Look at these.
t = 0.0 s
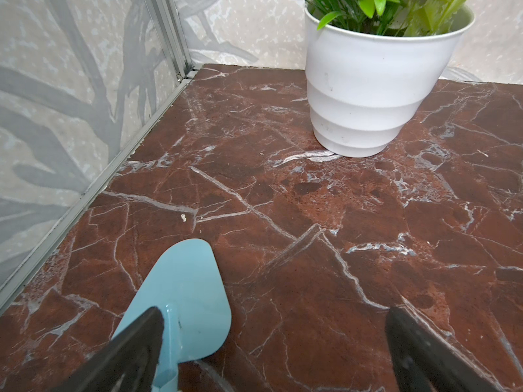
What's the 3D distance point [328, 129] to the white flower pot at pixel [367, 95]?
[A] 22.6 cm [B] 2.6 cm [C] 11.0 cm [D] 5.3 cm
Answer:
D
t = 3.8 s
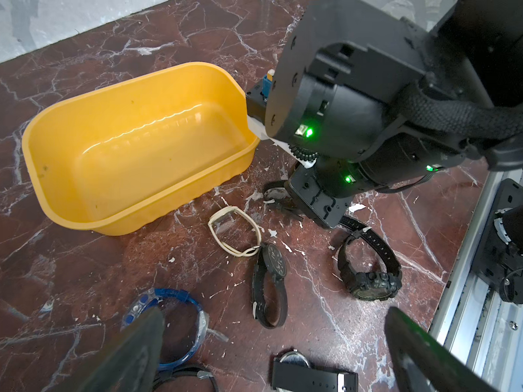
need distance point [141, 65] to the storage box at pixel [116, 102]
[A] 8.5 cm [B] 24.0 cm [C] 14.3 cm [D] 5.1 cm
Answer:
C
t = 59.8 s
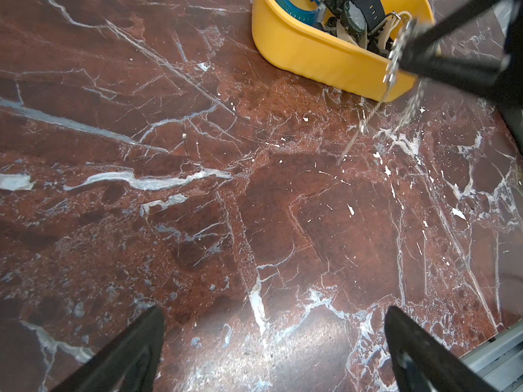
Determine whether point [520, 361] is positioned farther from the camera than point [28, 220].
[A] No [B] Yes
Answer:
B
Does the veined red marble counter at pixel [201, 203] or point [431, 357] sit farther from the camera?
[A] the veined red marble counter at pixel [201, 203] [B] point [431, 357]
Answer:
A
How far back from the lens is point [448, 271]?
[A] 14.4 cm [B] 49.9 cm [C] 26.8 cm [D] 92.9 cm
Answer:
C
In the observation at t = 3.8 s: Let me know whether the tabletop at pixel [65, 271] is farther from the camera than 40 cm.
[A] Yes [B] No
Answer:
B
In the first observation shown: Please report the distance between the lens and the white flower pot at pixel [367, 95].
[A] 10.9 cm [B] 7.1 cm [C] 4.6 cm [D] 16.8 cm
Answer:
D
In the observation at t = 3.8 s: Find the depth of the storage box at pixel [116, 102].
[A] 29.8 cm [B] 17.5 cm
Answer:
A
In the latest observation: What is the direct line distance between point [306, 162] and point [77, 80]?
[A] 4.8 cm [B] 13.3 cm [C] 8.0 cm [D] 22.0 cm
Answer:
D
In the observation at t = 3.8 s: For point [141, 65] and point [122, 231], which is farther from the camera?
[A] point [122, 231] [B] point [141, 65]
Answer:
B
